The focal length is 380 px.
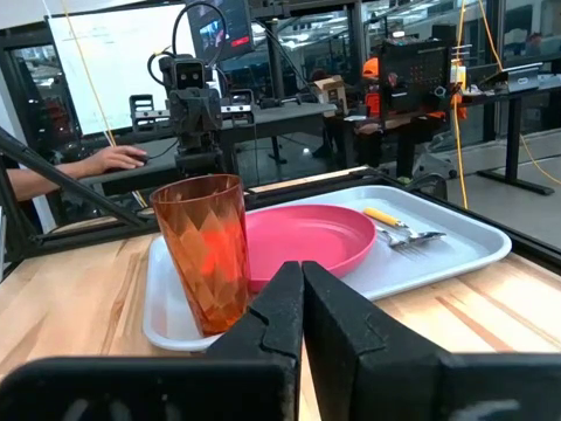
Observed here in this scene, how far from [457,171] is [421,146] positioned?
1.305 feet

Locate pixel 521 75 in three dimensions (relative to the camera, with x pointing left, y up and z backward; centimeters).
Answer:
(-158.4, 88.8, -253.4)

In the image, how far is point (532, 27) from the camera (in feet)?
13.274

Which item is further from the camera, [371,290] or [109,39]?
[109,39]

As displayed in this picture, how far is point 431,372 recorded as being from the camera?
3.9 cm

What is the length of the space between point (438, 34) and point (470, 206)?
121.6 centimetres

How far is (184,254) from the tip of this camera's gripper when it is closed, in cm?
27.1

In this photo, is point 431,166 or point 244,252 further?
point 431,166

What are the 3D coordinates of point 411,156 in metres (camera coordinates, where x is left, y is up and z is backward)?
(-1.057, 0.438, -3.098)

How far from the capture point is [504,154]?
366.1 centimetres

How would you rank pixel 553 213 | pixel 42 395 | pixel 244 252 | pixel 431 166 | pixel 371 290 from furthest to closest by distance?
pixel 431 166 > pixel 553 213 > pixel 371 290 > pixel 244 252 > pixel 42 395

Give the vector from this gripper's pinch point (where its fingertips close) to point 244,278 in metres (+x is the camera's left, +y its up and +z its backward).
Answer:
(0.044, -0.053, -0.288)

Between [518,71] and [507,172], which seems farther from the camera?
[507,172]

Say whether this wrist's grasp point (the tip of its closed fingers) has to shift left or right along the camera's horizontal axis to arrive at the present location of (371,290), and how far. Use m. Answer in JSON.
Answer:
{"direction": "right", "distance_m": 0.099}

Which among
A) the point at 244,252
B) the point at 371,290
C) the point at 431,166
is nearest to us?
the point at 244,252

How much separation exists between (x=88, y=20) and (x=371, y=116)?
2167 millimetres

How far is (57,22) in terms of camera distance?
269.4cm

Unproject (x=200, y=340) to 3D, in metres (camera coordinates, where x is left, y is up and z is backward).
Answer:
(0.079, -0.128, -0.370)

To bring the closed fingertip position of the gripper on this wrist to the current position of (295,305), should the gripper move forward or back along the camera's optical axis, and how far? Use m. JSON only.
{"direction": "back", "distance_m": 0.034}

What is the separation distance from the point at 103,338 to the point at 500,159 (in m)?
3.949

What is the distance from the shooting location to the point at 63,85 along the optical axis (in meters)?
2.934

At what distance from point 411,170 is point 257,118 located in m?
2.382

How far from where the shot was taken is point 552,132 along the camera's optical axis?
13.664 feet

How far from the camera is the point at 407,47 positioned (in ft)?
7.142

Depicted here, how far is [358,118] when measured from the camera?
7.797ft

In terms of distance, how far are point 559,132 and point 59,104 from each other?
16.422ft

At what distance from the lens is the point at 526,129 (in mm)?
4073
